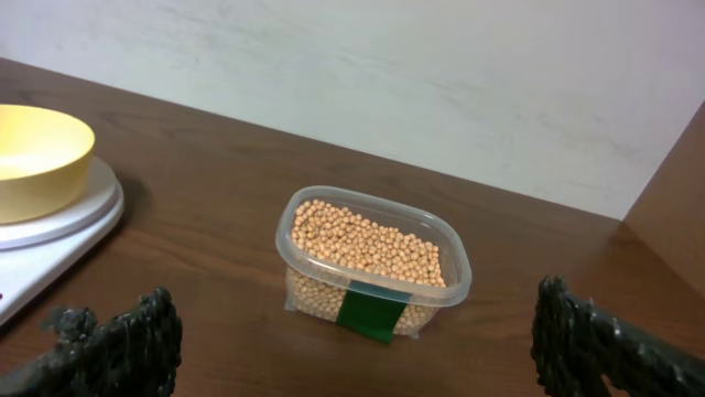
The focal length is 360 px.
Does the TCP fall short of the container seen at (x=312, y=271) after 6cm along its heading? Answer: Yes
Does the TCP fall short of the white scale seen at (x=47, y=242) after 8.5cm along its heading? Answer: Yes
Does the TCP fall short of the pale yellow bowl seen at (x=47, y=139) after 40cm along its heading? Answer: No
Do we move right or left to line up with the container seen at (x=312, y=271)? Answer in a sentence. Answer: To center on the container seen at (x=312, y=271), the arm must translate left.
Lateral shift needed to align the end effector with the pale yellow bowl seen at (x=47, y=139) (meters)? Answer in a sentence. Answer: The arm's lateral step to align the jaws with the pale yellow bowl seen at (x=47, y=139) is 0.260m to the left.
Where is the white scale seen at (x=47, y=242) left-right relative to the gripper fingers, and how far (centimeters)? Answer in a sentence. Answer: Taken left-right from the claw, the white scale seen at (x=47, y=242) is located 22.7cm to the left.
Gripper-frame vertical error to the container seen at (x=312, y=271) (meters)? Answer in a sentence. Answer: The up/down offset of the container seen at (x=312, y=271) from the tool axis, in gripper coordinates, is 0.081m down.
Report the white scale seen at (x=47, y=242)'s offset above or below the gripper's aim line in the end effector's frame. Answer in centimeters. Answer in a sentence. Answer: The up/down move of the end effector in its own frame that lines it up with the white scale seen at (x=47, y=242) is 7.0cm down.
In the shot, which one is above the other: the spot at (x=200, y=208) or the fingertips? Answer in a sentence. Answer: In the shot, the spot at (x=200, y=208) is above the fingertips.
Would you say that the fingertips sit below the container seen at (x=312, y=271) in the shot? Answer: Yes.
